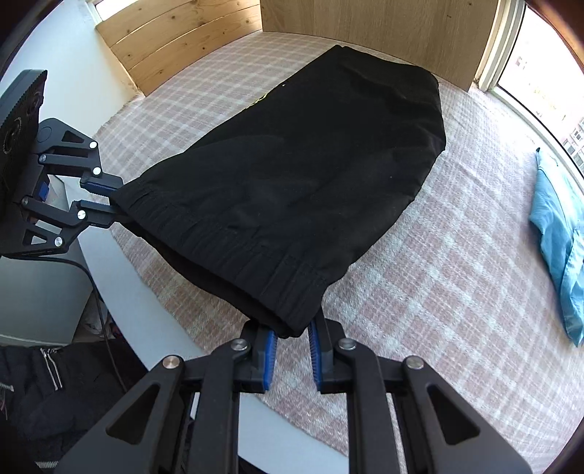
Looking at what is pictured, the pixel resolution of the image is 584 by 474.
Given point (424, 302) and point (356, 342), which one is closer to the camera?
point (356, 342)

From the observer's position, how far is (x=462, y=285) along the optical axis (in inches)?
6.71

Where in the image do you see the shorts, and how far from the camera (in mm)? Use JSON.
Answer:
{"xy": [310, 175], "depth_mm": 180}

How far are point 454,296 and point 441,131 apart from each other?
0.587ft

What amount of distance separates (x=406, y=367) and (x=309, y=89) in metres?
0.29

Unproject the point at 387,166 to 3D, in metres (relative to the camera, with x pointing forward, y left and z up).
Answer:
(0.175, -0.082, 0.067)

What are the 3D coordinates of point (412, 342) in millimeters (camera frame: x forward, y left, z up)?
(158, -101, -84)

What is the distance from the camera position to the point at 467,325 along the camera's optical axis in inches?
6.19

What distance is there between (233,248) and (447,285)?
189 millimetres

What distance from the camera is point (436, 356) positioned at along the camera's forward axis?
0.15 meters

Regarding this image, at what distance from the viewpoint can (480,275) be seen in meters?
0.17

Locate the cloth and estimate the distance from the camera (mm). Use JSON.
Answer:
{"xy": [456, 273], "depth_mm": 175}

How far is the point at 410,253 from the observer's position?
7.28 inches

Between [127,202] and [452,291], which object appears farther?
[452,291]

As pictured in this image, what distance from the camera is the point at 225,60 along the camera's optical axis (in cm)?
34.7

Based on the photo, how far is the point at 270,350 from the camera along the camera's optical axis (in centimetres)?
7.8

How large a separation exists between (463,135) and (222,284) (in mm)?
349

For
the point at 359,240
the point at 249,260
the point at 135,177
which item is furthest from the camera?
the point at 135,177

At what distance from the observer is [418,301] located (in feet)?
0.56

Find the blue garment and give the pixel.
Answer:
[558,237]
